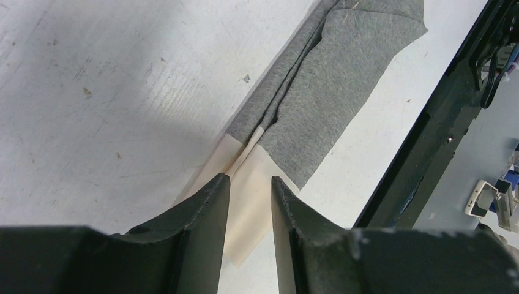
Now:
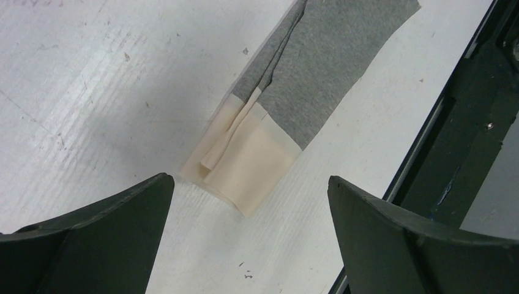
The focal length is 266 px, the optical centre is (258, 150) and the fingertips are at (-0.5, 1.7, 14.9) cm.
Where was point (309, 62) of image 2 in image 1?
[318, 94]
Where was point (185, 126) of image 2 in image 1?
[169, 176]
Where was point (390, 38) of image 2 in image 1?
[392, 60]
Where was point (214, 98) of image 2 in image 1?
[206, 139]
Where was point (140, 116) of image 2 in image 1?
[108, 171]
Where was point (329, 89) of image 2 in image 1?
[334, 123]
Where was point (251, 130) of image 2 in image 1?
[248, 176]
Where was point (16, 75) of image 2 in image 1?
out of view
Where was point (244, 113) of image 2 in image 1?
[243, 157]
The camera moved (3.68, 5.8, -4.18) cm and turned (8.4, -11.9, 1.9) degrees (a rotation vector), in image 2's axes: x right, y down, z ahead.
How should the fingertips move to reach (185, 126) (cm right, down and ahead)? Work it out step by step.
Same point in image 1: (169, 176)
Lens distortion: small
Corrected for the turn = (169, 176) rotated by (-8.4, 11.9, -1.9) degrees = (227, 216)
Parallax in y = 216 - 126 = 90 px
Pixels from centre = 216 - 150 = 66 px
Depth = (focal length · move down - pixels from centre · move ahead) / parallax = (266 · 5.8 - 66 · (-4.18)) / 90 = (1542.8 - (-275.88)) / 90 = 1818.68 / 90 = 20.2 cm
Right of the camera = (x - centre x) · depth / focal length = (185 - 258) · 20.2 / 266 = -5.5 cm
Down from the camera = (y - centre y) · depth / focal length = (126 - 150) · 20.2 / 266 = -1.8 cm
Offset = (right, down, depth) - fingertips = (-5.5, -1.8, 20.2) - (-0.5, 1.7, 14.9) = (-5.0, -3.5, 5.3) cm
Would the fingertips close on that exact spot? no
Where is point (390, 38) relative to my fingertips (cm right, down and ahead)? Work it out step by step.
Same point in image 1: (392, 60)
Lens distortion: small
Corrected for the turn = (392, 60) rotated by (-8.4, 11.9, -1.9) degrees = (460, 87)
Parallax in x = 460 - 390 = 70 px
Pixels from centre = 460 - 258 = 202 px
Depth = (focal length · move right - pixels from centre · move ahead) / parallax = (266 · 3.68 - 202 · (-4.18)) / 70 = (978.88 - (-844.36)) / 70 = 1823.24 / 70 = 26.0 cm
Right of the camera ≈ 13.2 cm
Down from the camera ≈ -11.0 cm
Offset = (right, down, depth) - fingertips = (13.2, -11.0, 26.0) - (-0.5, 1.7, 14.9) = (13.7, -12.7, 11.1) cm
Would the fingertips close on that exact spot? no
